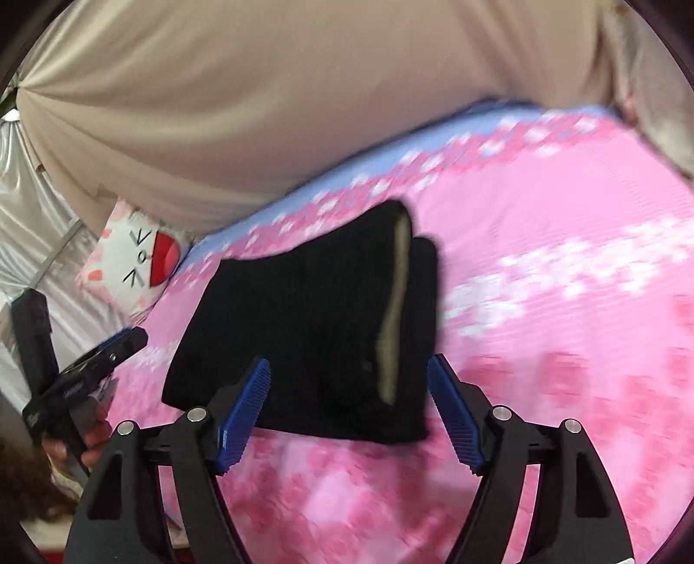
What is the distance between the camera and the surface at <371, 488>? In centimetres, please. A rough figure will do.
14 cm
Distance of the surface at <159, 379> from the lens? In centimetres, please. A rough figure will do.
39 cm
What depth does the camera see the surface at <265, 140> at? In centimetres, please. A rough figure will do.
41 cm
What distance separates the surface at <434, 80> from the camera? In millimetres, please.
313 mm
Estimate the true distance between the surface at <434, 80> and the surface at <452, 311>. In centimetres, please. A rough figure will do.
37 cm
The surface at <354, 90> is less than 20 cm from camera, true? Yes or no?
no
